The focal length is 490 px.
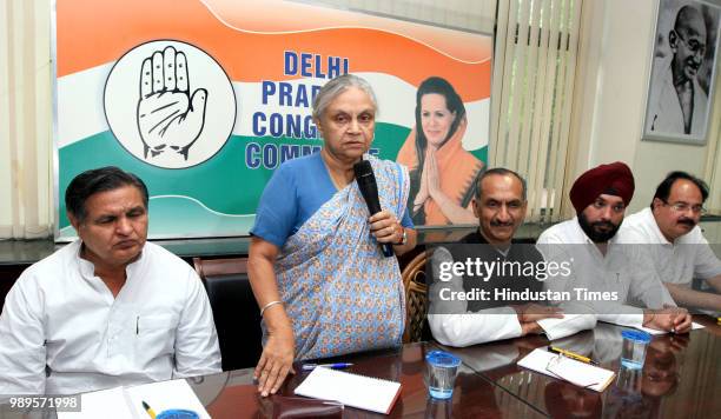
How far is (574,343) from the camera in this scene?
1.56 meters

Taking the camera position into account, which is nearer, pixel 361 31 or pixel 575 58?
pixel 361 31

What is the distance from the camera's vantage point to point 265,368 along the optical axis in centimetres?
116

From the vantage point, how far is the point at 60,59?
7.07ft

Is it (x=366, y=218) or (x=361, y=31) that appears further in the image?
(x=361, y=31)

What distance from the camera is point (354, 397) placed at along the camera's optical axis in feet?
3.57

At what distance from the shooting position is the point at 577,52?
3.66 metres

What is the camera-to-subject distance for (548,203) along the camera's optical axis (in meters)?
3.69

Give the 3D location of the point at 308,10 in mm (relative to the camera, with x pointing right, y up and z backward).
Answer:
(-285, 1087, -2643)

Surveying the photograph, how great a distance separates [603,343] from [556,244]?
606mm

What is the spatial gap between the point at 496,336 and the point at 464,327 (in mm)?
122

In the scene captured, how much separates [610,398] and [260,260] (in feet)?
3.13

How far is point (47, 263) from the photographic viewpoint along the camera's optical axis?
4.53 ft

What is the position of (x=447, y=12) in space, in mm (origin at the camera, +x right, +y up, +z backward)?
(553, 1260, -3100)

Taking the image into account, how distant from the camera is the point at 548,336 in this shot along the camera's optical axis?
157cm

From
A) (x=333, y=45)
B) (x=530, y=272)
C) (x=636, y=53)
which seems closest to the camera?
(x=530, y=272)

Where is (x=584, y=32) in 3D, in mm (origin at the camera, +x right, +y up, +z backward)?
(1679, 1327, -3633)

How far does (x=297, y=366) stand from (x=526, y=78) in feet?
9.49

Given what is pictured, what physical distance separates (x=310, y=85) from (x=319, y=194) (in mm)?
1449

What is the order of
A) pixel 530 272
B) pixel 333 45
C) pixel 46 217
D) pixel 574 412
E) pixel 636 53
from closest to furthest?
pixel 574 412 < pixel 530 272 < pixel 46 217 < pixel 333 45 < pixel 636 53

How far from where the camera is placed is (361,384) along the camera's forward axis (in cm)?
115

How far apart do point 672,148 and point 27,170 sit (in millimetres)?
4207

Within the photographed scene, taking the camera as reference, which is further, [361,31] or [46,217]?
[361,31]
